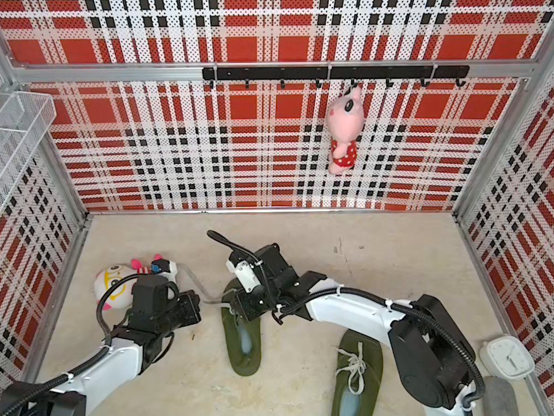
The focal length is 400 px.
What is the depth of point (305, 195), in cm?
126.7
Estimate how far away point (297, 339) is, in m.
0.973
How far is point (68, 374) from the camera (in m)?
0.491
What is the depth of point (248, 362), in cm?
86.6
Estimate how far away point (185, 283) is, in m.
1.078
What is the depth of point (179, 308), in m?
0.803
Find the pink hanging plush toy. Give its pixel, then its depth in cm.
(345, 109), 91.9 cm
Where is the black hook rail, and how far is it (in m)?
(425, 74), 0.908 m
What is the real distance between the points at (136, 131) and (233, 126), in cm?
25.9
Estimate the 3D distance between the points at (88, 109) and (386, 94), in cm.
73.8
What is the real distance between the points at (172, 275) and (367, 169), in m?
0.678
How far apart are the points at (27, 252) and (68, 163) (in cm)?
28.6
